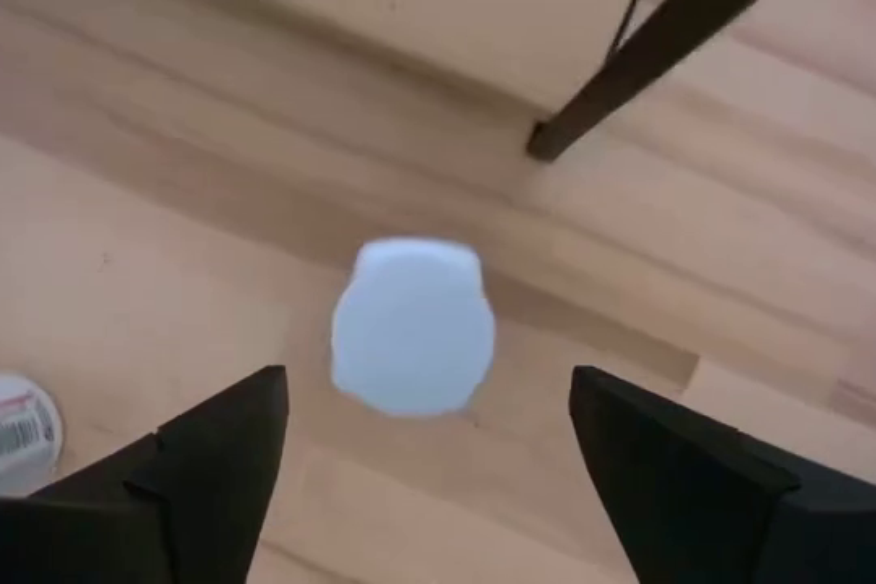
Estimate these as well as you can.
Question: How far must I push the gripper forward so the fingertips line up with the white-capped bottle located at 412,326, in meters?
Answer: Approx. 0.020 meters.

